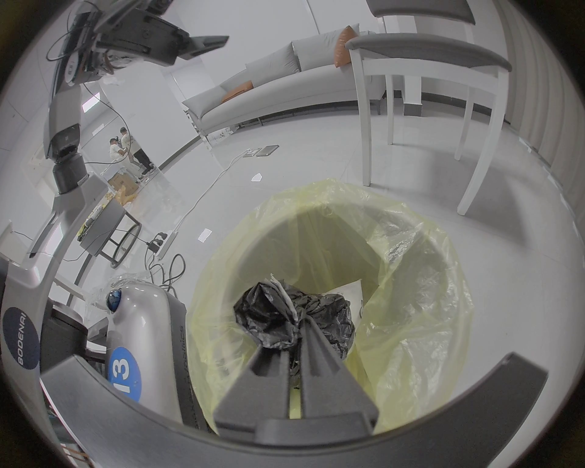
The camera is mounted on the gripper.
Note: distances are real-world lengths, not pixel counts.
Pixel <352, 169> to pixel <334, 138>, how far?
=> 374 millimeters
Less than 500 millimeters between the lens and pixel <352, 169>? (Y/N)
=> N
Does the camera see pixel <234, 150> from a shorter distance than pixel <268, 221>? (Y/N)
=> N
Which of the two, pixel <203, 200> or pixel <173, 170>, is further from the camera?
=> Pixel <173, 170>
